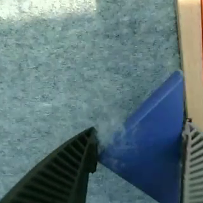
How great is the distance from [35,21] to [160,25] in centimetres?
6.2

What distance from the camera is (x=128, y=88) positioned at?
0.530 ft

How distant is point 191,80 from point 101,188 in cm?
10.6

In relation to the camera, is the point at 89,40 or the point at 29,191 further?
the point at 89,40

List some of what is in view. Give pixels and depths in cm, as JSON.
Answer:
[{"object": "wooden tray", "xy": [186, 34], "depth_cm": 13.2}, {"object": "grey carpet", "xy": [13, 65], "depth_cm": 16.0}]

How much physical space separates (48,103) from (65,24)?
5.0 centimetres

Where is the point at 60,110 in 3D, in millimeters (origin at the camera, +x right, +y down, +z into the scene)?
(-24, 5, 174)

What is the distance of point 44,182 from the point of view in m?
0.097

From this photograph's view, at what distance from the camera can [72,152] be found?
0.116 metres

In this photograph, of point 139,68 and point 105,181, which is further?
point 105,181

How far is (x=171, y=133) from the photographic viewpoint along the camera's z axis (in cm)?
12.9

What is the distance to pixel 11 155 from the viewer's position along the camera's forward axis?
19.7 centimetres

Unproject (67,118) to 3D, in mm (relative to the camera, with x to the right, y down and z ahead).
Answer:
(-21, 10, 177)

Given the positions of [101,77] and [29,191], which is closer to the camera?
[29,191]

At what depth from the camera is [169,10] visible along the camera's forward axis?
13.6 centimetres

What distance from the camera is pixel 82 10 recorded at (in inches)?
5.51

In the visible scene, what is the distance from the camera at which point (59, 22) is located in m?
0.144

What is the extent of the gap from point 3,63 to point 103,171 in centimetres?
9.5
